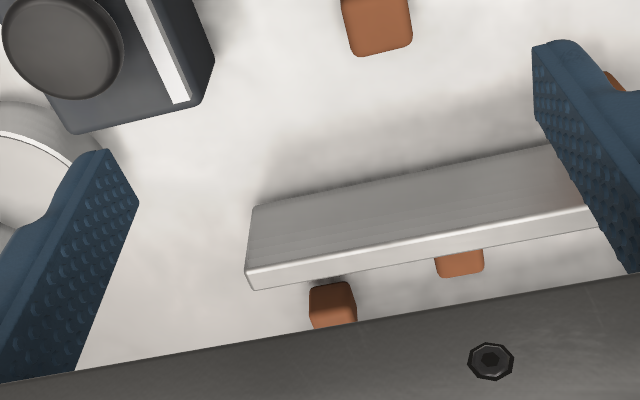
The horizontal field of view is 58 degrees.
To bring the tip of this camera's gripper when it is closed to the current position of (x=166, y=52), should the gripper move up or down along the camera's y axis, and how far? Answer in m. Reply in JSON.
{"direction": "up", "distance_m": 0.044}

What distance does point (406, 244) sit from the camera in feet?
1.004

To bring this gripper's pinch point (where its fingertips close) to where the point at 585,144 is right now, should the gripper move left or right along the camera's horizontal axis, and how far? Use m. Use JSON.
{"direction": "right", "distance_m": 0.052}

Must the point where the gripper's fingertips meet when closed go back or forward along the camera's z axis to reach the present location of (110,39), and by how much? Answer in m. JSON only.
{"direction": "forward", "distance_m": 0.065}

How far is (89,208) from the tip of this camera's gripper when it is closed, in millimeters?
60

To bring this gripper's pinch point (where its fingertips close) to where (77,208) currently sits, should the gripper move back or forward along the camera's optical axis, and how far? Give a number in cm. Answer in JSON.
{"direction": "back", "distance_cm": 1.8}

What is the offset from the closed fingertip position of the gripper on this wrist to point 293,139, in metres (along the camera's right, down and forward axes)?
(-0.015, -0.017, 0.182)

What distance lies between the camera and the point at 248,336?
0.446 meters

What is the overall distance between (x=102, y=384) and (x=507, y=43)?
0.917ft

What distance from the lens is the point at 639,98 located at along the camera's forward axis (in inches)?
4.35

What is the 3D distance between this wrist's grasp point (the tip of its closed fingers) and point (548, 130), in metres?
0.057

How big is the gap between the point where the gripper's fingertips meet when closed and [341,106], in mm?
173

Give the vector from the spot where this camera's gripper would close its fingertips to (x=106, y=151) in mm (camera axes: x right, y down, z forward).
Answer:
(-56, 5, 1)

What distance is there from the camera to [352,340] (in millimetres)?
68

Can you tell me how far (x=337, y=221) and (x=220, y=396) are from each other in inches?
10.44

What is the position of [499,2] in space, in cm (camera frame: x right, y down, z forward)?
(8.9, -9.8, 28.7)

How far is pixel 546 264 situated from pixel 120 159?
0.289 metres

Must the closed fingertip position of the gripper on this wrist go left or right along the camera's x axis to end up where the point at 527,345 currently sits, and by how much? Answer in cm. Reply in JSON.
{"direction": "right", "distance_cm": 2.3}

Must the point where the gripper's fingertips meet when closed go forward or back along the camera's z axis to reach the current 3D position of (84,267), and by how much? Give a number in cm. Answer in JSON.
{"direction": "back", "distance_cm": 2.0}

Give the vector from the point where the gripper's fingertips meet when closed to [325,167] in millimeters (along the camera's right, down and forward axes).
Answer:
(4, -1, 195)
